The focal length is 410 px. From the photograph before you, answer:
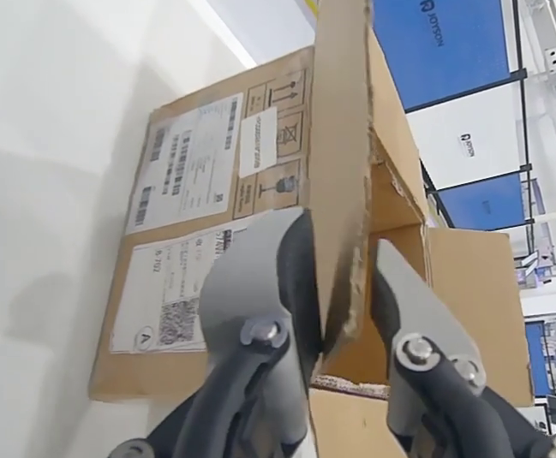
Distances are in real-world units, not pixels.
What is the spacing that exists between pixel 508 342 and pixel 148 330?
0.417m

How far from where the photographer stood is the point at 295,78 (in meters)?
0.289

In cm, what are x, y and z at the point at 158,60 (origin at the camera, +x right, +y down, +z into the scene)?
(-10.8, -15.4, 39.8)

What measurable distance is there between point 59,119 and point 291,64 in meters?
0.165

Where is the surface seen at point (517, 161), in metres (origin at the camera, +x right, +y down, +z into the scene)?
(2.317, -0.670, 3.689)

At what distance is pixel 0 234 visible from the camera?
0.259 m

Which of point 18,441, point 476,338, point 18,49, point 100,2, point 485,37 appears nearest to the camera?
point 18,441

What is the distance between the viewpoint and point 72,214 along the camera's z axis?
29.9 cm

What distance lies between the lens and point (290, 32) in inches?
83.01

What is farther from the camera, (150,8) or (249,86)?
(150,8)

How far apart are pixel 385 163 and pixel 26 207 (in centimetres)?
31.1

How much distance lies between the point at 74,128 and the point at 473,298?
452 mm

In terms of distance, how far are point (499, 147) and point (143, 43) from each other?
3.855 metres

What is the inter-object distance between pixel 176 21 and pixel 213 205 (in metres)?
0.246

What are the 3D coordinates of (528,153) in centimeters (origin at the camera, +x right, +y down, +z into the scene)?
(235.5, -72.7, 358.0)

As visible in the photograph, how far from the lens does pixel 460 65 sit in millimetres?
2816

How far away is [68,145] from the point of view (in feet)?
1.005

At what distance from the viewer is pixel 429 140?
354.9 centimetres

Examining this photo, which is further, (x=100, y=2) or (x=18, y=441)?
(x=100, y=2)

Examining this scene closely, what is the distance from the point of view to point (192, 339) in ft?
0.796

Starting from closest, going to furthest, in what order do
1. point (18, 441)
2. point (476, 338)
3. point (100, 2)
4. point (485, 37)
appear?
point (18, 441) → point (100, 2) → point (476, 338) → point (485, 37)

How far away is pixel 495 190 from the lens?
413.6 centimetres

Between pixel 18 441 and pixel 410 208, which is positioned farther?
pixel 410 208
